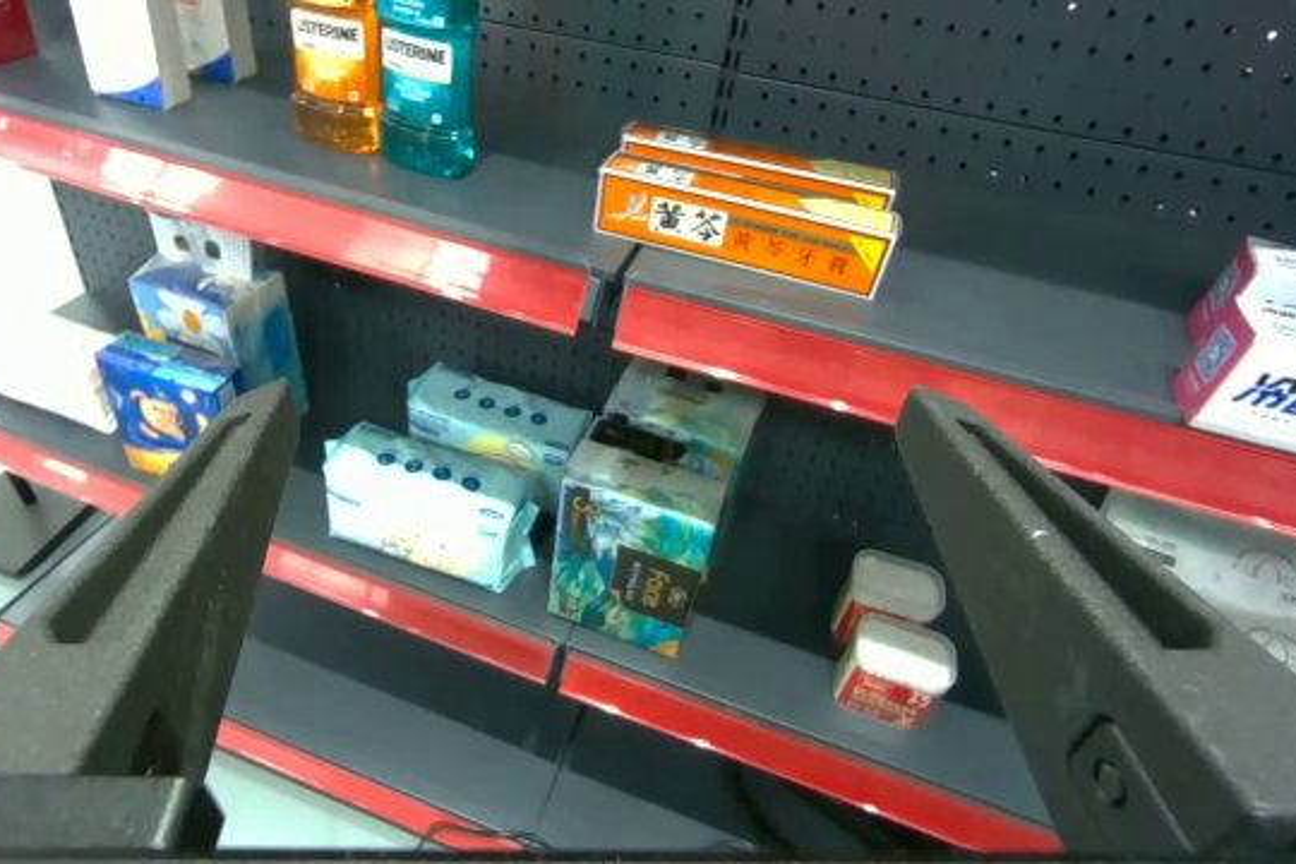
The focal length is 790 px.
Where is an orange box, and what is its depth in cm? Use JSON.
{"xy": [814, 238], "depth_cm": 48.4}
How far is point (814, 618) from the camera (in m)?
0.793
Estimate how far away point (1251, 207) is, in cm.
58.4
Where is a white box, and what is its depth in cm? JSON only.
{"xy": [116, 51], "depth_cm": 60.2}
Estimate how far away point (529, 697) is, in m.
1.072
